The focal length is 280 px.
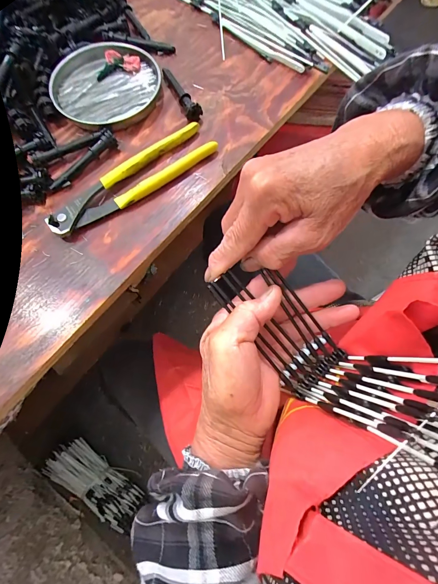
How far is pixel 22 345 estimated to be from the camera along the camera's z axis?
0.27 m

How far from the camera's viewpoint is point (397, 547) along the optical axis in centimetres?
9.8

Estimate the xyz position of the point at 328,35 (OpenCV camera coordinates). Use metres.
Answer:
(0.146, -0.342, 0.373)

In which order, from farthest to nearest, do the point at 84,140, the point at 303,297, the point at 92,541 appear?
1. the point at 92,541
2. the point at 84,140
3. the point at 303,297

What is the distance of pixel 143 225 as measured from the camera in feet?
1.00

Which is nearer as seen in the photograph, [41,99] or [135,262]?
[135,262]

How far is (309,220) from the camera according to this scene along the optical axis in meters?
0.18

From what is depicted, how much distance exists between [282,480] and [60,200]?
0.34 meters

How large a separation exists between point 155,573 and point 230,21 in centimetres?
58.8

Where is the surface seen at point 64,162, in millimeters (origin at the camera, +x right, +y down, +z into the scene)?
(-179, -150, 324)

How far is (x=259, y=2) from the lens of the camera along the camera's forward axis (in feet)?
1.25

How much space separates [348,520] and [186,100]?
1.329 feet

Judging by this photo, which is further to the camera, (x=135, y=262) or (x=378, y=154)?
(x=135, y=262)

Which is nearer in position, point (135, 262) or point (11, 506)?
point (135, 262)

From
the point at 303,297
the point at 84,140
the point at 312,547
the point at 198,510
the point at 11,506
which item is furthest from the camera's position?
the point at 11,506

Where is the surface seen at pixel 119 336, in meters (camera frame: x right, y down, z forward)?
(-0.372, 0.168, 1.046)

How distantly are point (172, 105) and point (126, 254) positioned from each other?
211 mm

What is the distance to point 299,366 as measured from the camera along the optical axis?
0.763 ft

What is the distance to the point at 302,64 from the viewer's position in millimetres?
361

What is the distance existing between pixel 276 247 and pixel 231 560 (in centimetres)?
19.2

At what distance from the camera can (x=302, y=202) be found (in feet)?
0.57

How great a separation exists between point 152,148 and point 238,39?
22.4 cm

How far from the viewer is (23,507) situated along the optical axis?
722mm
